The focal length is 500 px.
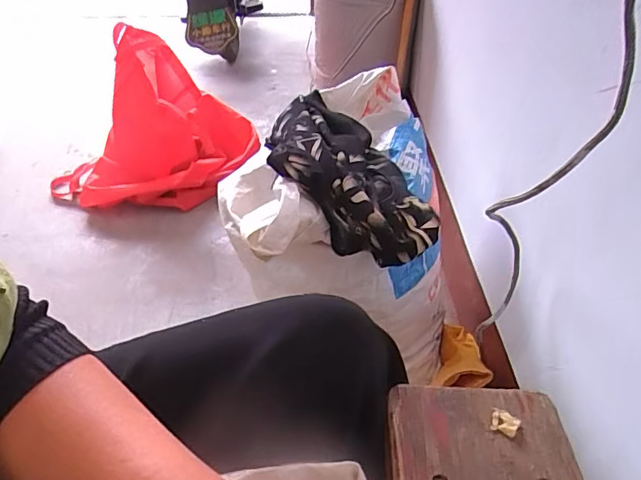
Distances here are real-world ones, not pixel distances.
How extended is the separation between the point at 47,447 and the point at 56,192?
4.423 ft

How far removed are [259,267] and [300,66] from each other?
180.9 cm

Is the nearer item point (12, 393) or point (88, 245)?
point (12, 393)

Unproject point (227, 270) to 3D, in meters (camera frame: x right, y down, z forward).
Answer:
(-0.216, 0.070, 1.162)

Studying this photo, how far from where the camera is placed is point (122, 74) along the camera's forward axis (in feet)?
4.430

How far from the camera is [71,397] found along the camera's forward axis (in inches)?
9.89

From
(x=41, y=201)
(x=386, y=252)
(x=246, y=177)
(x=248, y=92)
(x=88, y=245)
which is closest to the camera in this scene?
(x=386, y=252)

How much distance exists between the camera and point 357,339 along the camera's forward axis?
437 millimetres

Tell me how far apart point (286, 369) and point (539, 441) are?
208 millimetres

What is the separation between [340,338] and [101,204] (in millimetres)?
1068

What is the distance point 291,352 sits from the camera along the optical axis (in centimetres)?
42.9

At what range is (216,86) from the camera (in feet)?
7.166

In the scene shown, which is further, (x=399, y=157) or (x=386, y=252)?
(x=399, y=157)

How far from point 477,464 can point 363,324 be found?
13.8 centimetres

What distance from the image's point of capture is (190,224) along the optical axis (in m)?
1.317

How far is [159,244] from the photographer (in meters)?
1.267

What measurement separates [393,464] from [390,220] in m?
0.300

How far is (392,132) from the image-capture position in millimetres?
800

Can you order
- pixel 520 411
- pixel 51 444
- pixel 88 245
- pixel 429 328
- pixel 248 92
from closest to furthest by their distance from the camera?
pixel 51 444, pixel 520 411, pixel 429 328, pixel 88 245, pixel 248 92

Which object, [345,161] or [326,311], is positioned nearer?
[326,311]

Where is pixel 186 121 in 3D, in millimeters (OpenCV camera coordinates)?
(-340, -300, 1269)

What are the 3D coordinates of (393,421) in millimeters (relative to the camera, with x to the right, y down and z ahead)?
(58, 143, 395)

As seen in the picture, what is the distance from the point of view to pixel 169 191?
1.346 metres
